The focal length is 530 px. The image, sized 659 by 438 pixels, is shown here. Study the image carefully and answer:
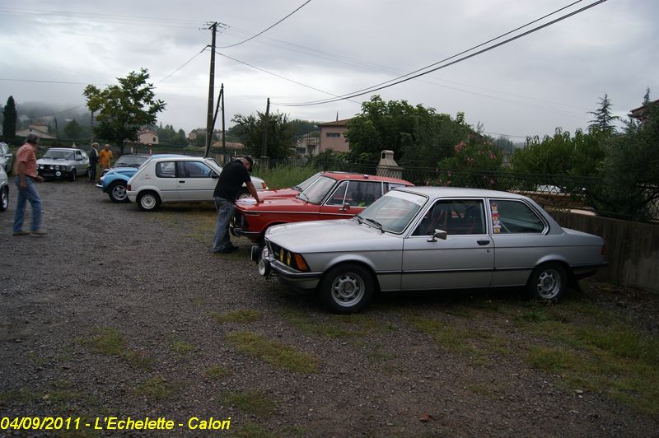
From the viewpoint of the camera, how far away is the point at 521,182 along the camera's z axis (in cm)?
1090

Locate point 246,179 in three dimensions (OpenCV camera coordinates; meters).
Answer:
(-1.48, -0.70, 9.51)

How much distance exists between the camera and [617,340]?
231 inches

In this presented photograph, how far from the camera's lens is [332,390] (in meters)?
4.40

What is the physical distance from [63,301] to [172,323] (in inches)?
60.7

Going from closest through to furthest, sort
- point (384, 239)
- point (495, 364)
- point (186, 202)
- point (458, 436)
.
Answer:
1. point (458, 436)
2. point (495, 364)
3. point (384, 239)
4. point (186, 202)

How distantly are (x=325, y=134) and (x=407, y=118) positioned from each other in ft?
139

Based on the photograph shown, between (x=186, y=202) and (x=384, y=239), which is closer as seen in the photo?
(x=384, y=239)

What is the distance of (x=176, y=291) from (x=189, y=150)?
2083 inches

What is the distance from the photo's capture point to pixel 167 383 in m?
4.33

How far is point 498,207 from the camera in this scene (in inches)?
281

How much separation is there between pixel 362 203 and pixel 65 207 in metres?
9.96

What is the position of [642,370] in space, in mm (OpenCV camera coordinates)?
(3045, 1480, 5164)

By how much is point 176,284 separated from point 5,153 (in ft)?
56.1

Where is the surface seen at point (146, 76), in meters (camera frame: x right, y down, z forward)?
(-11.24, -8.71, 32.50)

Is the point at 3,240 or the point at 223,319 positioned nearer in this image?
the point at 223,319

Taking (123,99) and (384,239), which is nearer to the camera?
(384,239)

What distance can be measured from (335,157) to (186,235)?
20364mm

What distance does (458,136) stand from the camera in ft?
70.6

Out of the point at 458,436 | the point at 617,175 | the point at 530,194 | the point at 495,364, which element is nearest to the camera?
the point at 458,436

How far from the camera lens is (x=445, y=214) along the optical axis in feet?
22.5

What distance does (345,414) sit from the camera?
4.01 metres

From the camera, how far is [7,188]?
44.0 feet
